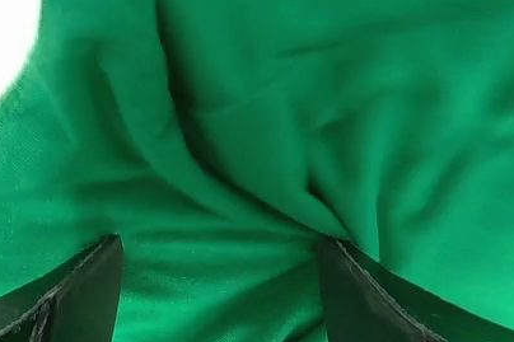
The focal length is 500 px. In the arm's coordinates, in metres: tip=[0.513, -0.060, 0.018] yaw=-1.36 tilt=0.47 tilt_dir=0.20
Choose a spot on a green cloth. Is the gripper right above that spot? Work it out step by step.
Green cloth: pixel (276, 61)
Spot straight below the gripper: (217, 246)
Offset right in the image ≈ 0.015 m
Offset up in the image ≈ 0.055 m
Image right, in the arm's axes = (cos(yaw), sin(yaw)) = (cos(-1.36), sin(-1.36)) = (0.209, -0.978)
Image up, in the arm's axes = (-sin(yaw), cos(yaw)) = (0.978, 0.209)
Move = offset right × image right + offset up × image up = 0.015 × (0.209, -0.978) + 0.055 × (0.978, 0.209) = (0.057, -0.003) m
New position = tip + move = (0.513, -0.060) + (0.057, -0.003) = (0.570, -0.063) m
Length of the move = √(0.057² + (-0.003)²) = 0.057 m
Lined up (within 0.02 m)? 0.057 ≥ 0.02, so no
